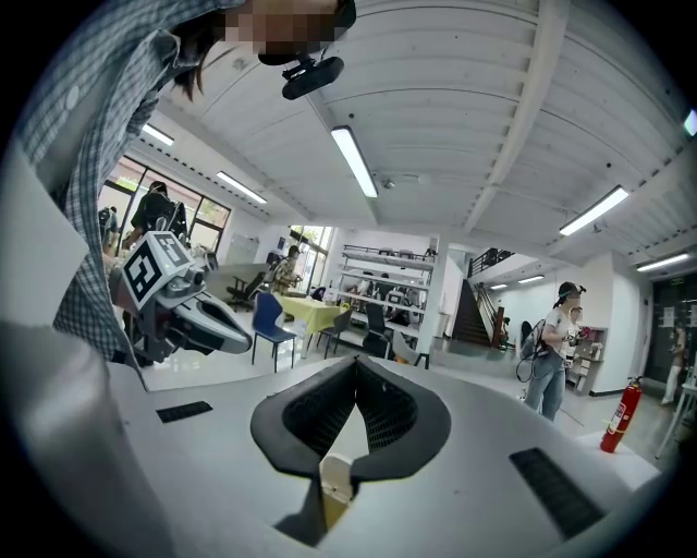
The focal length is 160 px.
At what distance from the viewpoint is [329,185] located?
9.305ft

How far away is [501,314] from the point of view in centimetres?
394.5

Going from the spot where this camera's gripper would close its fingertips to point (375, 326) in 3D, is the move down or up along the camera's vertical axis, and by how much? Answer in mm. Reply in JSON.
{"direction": "down", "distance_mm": 604}

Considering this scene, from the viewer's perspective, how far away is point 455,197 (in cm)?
226.5

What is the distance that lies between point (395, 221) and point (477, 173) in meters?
2.057

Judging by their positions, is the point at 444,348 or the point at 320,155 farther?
the point at 444,348

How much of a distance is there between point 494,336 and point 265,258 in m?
7.693

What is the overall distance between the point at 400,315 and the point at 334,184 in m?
2.969

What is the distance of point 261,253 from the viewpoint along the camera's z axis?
4.986m

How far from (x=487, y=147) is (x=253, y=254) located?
18.508ft

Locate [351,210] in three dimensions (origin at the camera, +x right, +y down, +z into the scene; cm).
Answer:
(-12.1, -158.8, 365.1)

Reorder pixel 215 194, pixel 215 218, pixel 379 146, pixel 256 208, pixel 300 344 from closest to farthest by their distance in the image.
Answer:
pixel 379 146
pixel 300 344
pixel 215 194
pixel 215 218
pixel 256 208

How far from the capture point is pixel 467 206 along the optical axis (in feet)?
7.736

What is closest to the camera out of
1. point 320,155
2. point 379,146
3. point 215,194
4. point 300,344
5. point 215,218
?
point 379,146

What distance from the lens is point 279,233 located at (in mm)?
5502

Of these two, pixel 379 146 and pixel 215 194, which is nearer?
pixel 379 146

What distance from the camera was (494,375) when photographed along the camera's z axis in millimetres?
2419

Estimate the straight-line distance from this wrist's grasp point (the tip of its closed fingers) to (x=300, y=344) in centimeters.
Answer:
280.4

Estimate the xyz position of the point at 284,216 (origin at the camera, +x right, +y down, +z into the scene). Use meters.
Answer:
(-2.243, -1.972, 4.731)

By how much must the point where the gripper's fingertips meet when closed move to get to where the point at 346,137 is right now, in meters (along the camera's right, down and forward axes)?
(-0.088, -1.449, 1.223)

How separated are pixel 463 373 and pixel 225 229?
6.651 metres

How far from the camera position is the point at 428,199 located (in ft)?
8.401

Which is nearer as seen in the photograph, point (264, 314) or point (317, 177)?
point (264, 314)

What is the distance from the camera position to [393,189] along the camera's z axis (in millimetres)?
2550

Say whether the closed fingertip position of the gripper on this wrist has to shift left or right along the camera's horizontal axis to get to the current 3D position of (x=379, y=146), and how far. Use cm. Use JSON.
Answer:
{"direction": "right", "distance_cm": 29.6}

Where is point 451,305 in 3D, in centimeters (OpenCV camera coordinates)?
(289.4, 80.6, 459.3)

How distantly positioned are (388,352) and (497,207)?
2.803m
